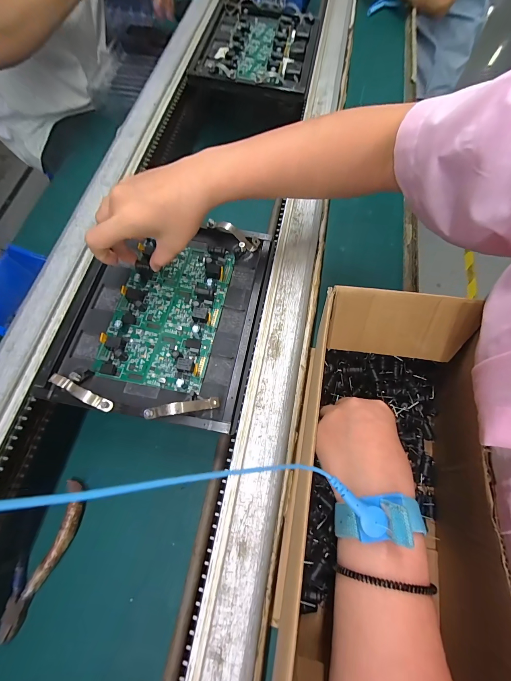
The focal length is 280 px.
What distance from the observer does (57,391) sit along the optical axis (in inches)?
11.38

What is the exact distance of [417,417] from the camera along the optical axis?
0.951ft

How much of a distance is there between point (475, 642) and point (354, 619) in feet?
0.482

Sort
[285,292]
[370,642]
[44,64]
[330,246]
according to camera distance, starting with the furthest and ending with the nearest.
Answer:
1. [44,64]
2. [330,246]
3. [285,292]
4. [370,642]

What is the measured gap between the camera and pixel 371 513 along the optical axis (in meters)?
0.152

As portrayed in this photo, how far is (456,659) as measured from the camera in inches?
7.54

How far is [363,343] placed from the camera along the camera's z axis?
277mm

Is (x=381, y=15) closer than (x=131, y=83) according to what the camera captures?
No

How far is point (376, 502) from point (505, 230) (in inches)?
8.18

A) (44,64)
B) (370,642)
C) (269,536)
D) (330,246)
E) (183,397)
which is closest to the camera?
(370,642)

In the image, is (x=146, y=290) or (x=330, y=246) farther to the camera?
(x=330, y=246)

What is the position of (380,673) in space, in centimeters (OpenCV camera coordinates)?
(6.0, 16.1, 12.3)

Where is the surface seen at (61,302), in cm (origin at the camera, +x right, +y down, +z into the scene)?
(-21.7, -4.1, 33.0)

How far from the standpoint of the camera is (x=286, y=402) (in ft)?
0.931

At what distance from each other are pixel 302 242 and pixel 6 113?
27.89 inches

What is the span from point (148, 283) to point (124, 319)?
0.177 ft

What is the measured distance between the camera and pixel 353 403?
23.8 centimetres

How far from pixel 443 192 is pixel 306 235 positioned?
160 millimetres

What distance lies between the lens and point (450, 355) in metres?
0.265

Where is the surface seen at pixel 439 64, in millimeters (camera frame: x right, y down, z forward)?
(522, -775, 840)

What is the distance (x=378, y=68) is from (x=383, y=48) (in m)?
0.034

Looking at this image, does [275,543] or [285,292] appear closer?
[275,543]

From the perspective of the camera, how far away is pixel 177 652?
0.853 feet
